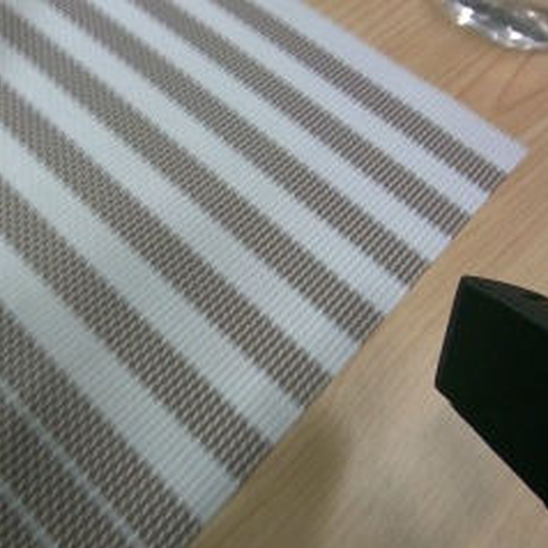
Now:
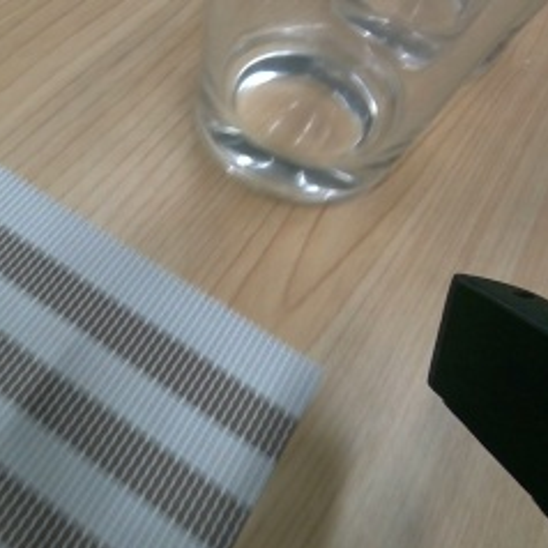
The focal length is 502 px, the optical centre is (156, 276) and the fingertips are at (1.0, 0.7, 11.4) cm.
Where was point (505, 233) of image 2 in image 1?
out of view
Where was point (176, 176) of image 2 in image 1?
[412, 16]
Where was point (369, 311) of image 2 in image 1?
out of view
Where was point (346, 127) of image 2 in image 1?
out of view
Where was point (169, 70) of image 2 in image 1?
out of view
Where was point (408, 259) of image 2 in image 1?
out of view
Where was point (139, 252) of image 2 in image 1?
[385, 56]
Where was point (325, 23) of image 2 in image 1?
out of view
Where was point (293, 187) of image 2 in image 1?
[504, 35]
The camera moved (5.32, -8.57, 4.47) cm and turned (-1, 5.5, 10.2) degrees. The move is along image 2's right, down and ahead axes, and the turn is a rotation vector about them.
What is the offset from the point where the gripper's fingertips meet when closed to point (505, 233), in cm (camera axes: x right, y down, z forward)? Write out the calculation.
In image 1: out of view, so can't triangulate
Estimated depth ≈ 14.7 cm
Right of the camera = (x - centre x) × depth / focal length = (505 - 156) × 14.7 / 502 = 10.2 cm
Down from the camera = (y - centre y) × depth / focal length = (233 - 276) × 14.7 / 502 = -1.3 cm
From the fingertips = (right, down, depth) - fingertips = (10.2, -1.3, 14.7) - (1.0, 0.7, 11.4) = (9.2, -2.0, 3.3) cm
Between the fingers? no
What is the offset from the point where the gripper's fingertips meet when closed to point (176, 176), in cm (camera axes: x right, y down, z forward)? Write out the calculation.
In image 1: (412, 16)
Lens distortion: small
Without the rotation = (412, 16) rotated by (1, -5.5, -10.2) degrees = (308, -21)
Parallax in y = -21 - 176 = -197 px
Pixels from centre = -21 - 276 = -297 px
Depth = (focal length × move down - pixels from centre × move ahead) / parallax = (502 × (-8.57) - (-297) × 4.47) / (-197) = (-4302.14 - (-1327.59)) / (-197) = -2974.55 / (-197) = 15.1 cm
Right of the camera = (x - centre x) × depth / focal length = (176 - 156) × 15.1 / 502 = 0.6 cm
Down from the camera = (y - centre y) × depth / focal length = (176 - 276) × 15.1 / 502 = -3.0 cm
From the fingertips = (right, down, depth) - fingertips = (0.6, -3.0, 15.1) - (1.0, 0.7, 11.4) = (-0.4, -3.7, 3.7) cm
Between the fingers? no
